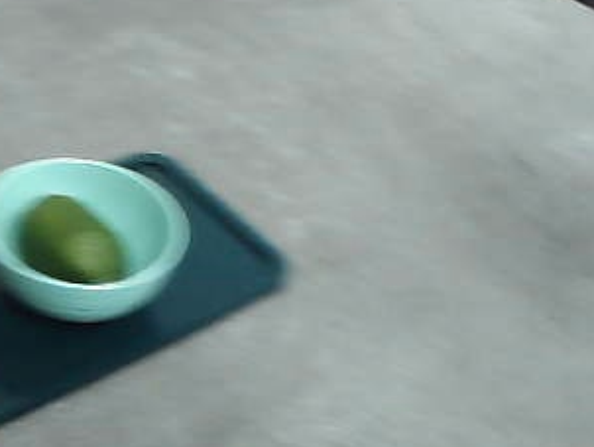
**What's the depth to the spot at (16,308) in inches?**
approximately 21.3 in

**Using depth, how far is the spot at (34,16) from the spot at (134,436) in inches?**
approximately 19.1 in

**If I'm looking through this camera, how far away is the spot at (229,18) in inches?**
approximately 36.0 in

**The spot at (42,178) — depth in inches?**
approximately 22.5 in

